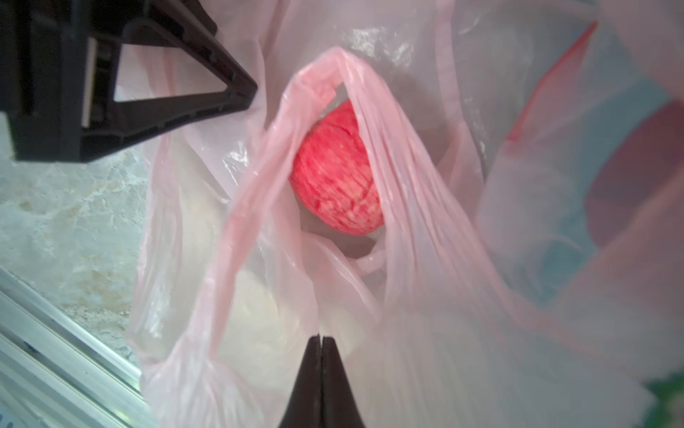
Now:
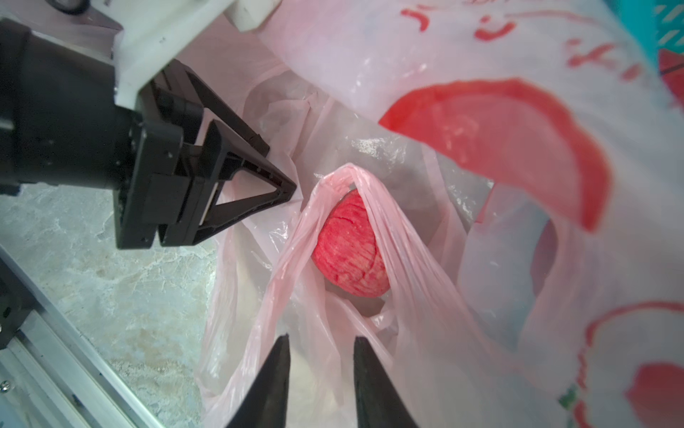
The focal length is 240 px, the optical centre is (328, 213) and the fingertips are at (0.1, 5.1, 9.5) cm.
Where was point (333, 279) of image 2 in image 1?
[312, 207]
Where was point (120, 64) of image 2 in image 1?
out of view
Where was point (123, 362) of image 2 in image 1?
[77, 307]
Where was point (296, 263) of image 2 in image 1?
[264, 195]
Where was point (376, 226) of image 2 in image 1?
[369, 141]
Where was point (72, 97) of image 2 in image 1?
out of view
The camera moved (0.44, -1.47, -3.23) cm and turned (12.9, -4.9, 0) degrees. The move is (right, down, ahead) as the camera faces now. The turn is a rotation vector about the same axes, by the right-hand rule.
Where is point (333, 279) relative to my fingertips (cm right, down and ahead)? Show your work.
Match in image 1: (312, 207)
Lens distortion: small, but non-square pixels can throw off triangulation
Depth by eye ≈ 15.4 cm
Right of the camera ≈ 0.3 cm
Down from the camera ≈ 3.9 cm
From the fingertips = (right, down, depth) − fingertips = (0.3, 3.9, 15.4) − (0.1, 5.1, 9.5) = (0.2, -1.2, 5.9) cm
Between the fingers? no
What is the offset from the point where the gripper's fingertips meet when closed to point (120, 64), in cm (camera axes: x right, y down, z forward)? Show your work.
Match in image 1: out of view, so can't triangulate
Depth by eye ≈ 9.9 cm
Right of the camera ≈ -8.6 cm
Down from the camera ≈ -5.8 cm
From the fingertips = (right, down, depth) − fingertips = (-8.6, -5.8, 9.9) − (0.1, 5.1, 9.5) = (-8.7, -10.9, 0.4) cm
Between the fingers? no
